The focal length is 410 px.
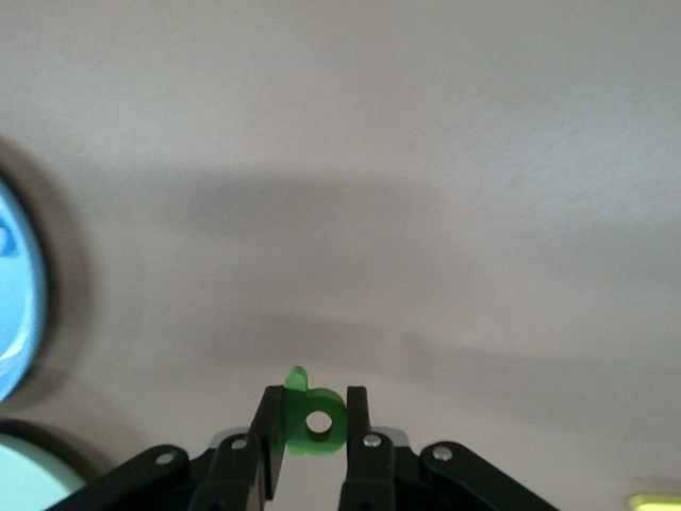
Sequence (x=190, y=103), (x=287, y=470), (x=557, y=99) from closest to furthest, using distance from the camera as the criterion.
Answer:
(x=557, y=99), (x=190, y=103), (x=287, y=470)

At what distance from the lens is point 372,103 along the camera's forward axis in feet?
0.70

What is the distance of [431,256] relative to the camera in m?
0.22

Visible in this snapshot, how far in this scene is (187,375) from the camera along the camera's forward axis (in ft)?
0.84

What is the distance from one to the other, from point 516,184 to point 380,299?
0.09 meters

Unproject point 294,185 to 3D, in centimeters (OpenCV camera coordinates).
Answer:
(-2.7, -4.0, 22.8)

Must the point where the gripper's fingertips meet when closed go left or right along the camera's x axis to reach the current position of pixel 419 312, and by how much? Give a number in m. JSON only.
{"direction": "right", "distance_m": 0.054}

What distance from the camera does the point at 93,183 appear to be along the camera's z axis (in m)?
0.25

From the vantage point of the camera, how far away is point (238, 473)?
10.2 centimetres

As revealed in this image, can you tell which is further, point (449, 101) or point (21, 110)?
point (21, 110)

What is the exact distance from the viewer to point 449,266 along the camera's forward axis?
8.76 inches

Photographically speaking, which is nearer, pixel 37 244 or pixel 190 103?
pixel 190 103

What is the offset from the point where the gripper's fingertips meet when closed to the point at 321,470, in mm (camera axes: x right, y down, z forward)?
(-2, 72, 90)

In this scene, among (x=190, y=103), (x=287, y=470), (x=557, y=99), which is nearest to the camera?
(x=557, y=99)

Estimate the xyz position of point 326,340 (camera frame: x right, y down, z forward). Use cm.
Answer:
(-1.0, 4.8, 24.0)

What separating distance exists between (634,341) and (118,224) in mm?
299

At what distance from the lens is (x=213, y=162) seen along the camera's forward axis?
0.763 feet

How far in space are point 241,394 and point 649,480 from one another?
23.7cm

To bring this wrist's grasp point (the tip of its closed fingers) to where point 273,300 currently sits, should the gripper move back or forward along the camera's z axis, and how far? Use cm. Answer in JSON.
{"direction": "forward", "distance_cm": 7.7}

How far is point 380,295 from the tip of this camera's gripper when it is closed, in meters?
0.08

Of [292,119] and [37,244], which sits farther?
[37,244]

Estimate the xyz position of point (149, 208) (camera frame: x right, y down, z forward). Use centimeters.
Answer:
(-11.5, -2.9, 24.3)

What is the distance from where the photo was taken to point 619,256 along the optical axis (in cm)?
20.9

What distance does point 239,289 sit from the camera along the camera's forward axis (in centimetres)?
24.3

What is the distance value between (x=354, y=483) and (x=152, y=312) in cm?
20.2

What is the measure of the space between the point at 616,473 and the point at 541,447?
0.139ft

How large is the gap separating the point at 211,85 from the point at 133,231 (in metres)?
0.10
